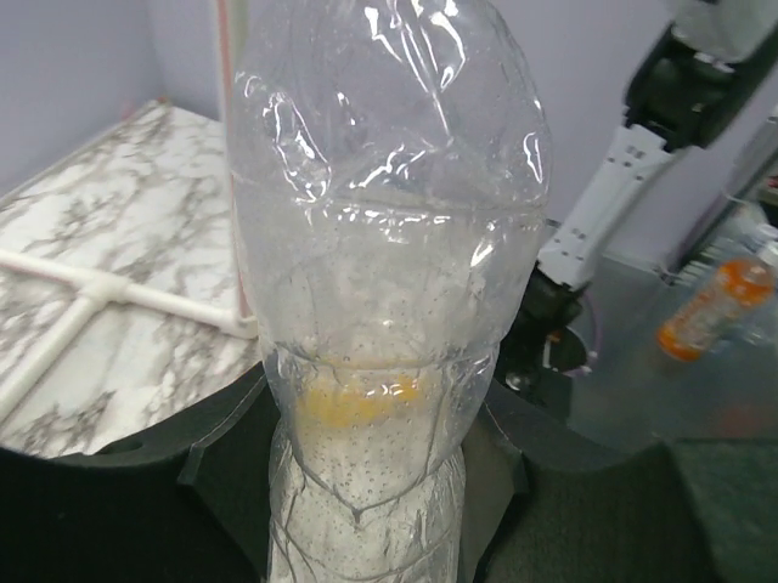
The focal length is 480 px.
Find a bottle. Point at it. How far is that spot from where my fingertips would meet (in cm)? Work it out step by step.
Where the fingertips would meet: pixel (371, 357), depth ≈ 14.9 cm
Bottle: pixel (742, 286), depth ≈ 61.8 cm
Forward = object depth − fingertip depth = 61.8 − 14.9 = 46.9 cm
Right of the fingertips ≈ 46.5 cm
Down from the fingertips ≈ -3.4 cm
Distance = √(forward² + right² + down²) = √(46.9² + 46.5² + (-3.4)²) = 66.1 cm
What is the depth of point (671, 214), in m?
0.820
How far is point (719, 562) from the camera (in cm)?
3.1
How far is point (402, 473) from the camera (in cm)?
9.4
